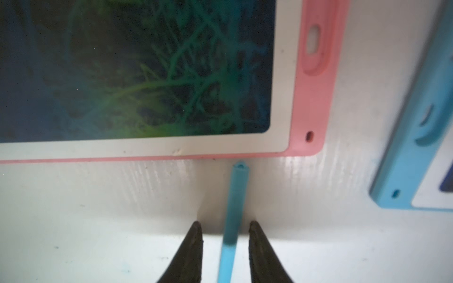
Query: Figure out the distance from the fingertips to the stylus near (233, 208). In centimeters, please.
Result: 1.8 cm
